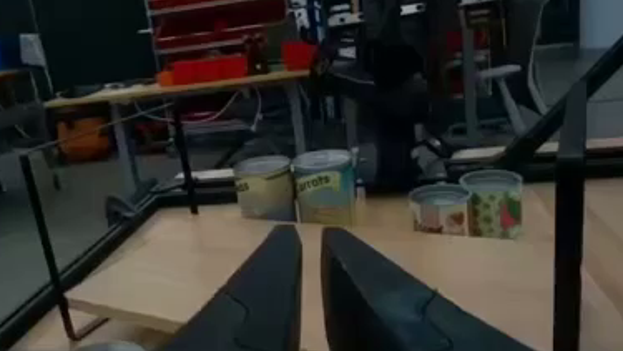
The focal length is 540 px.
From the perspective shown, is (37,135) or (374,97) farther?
(37,135)

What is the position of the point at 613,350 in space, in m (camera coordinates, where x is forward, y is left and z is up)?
(0.404, -0.217, -0.126)

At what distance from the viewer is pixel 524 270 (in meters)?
0.43

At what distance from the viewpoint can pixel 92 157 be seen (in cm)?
415.6

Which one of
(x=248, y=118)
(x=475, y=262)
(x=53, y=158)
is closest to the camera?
(x=475, y=262)

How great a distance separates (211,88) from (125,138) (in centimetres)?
85.7

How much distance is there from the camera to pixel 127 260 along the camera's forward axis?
1.772 feet

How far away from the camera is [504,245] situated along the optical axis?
1.559ft

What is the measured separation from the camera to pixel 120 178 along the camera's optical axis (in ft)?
12.76

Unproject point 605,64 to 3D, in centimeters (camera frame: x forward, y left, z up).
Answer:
(69.0, -36.4, 13.9)

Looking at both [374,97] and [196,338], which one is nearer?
[196,338]

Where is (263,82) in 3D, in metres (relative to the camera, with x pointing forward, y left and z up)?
(2.851, 0.262, 0.496)

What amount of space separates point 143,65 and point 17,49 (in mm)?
861

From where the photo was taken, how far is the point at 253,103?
3573mm

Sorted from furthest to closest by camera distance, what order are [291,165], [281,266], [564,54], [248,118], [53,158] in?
[564,54] > [53,158] > [248,118] > [291,165] > [281,266]

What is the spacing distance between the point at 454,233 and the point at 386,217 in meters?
0.14

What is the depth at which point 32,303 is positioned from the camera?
0.52 metres

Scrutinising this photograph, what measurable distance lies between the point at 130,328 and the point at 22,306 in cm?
11.9

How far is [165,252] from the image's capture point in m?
0.55

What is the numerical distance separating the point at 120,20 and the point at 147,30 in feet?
0.69

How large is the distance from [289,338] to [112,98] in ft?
10.50

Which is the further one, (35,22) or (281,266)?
(35,22)

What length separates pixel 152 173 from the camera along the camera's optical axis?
11.539 feet
